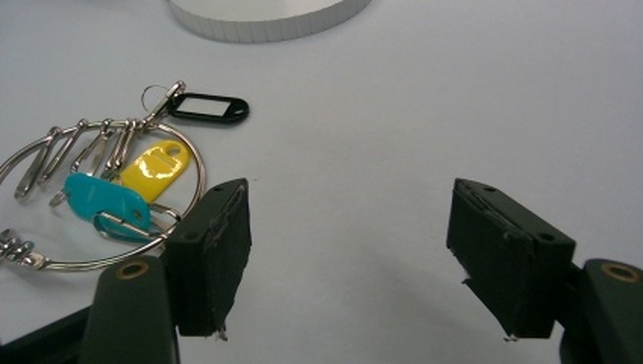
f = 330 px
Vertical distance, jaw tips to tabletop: 3.1 cm
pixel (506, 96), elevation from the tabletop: 0.0 cm
